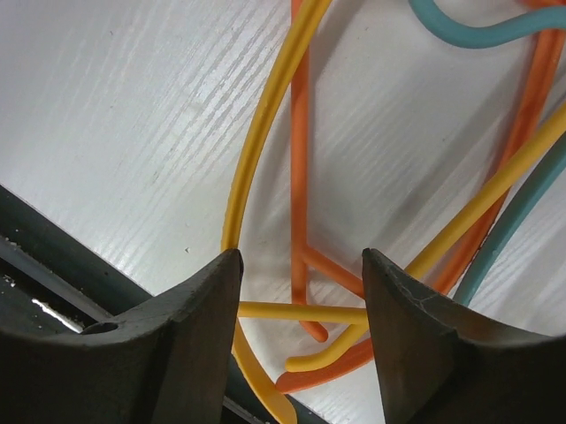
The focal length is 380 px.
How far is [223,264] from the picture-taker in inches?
4.86

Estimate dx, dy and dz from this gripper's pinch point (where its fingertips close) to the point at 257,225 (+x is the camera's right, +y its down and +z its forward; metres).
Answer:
(-0.018, -0.011, 0.022)

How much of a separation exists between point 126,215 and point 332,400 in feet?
0.453

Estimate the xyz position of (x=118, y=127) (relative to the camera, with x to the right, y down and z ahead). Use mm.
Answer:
(-70, -36, 167)

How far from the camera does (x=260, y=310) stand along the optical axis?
171 mm

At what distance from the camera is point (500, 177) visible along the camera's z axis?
5.39 inches

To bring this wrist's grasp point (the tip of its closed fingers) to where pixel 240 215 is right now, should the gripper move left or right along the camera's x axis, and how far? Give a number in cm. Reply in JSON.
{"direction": "left", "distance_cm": 2.4}

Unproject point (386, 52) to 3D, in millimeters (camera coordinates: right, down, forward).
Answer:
(39, -60, 140)

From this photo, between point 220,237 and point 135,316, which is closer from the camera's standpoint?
point 135,316

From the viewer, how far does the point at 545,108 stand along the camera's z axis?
138 millimetres

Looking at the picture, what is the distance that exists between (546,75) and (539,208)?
0.169 feet

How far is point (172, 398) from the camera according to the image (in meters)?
0.075

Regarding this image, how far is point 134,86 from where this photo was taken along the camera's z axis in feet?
0.525

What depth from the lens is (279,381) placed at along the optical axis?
0.622 feet

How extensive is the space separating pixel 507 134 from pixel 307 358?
131mm

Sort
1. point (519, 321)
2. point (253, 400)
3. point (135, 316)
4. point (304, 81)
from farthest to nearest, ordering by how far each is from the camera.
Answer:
1. point (253, 400)
2. point (519, 321)
3. point (304, 81)
4. point (135, 316)

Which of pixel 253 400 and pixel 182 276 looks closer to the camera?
pixel 182 276

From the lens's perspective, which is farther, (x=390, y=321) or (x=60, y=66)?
(x=60, y=66)

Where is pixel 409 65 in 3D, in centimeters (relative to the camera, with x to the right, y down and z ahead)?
(4.8, -5.5, 14.0)

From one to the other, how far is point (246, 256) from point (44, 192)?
9.9 centimetres

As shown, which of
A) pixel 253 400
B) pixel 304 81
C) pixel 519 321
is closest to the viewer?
pixel 304 81

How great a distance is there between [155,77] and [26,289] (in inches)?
5.17

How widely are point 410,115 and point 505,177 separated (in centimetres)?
4.2

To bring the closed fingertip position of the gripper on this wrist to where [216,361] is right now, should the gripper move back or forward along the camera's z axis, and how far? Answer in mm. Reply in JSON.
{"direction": "back", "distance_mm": 42}

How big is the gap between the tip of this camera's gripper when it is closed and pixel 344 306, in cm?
3.9

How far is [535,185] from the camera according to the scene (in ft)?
0.470

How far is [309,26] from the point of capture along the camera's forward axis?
12.6 centimetres
